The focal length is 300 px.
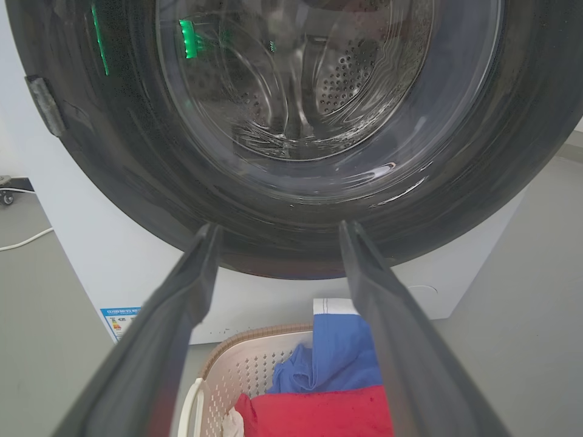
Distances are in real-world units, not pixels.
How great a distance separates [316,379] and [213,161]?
283 millimetres

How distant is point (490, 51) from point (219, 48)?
255 mm

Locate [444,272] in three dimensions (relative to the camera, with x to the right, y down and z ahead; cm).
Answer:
(25.0, 8.8, 48.8)

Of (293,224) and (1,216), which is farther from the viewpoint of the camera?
(1,216)

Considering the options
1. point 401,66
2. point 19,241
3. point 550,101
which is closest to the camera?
point 550,101

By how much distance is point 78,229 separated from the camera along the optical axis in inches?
13.56

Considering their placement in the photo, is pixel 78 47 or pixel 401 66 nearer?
pixel 78 47

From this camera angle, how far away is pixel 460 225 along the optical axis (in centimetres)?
34.5

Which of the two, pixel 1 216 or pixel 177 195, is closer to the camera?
pixel 177 195

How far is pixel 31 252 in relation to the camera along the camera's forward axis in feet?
2.376

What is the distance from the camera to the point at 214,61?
0.944 feet

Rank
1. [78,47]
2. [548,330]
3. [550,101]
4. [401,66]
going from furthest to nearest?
[548,330], [401,66], [550,101], [78,47]

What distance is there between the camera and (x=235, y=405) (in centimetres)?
43.5

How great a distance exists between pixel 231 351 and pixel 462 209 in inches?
13.21

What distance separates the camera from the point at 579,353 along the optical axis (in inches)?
22.05

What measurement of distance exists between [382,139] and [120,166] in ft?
0.940

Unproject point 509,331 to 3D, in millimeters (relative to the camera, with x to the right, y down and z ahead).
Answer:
(442, 231, 597)

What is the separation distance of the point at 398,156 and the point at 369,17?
0.498ft

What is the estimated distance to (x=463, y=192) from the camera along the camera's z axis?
32.5 centimetres

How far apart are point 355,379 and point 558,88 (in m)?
0.389

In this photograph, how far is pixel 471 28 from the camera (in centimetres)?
27.7

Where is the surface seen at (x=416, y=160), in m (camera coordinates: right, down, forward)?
(0.143, -0.066, 0.339)

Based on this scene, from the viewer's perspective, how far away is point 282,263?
357 millimetres
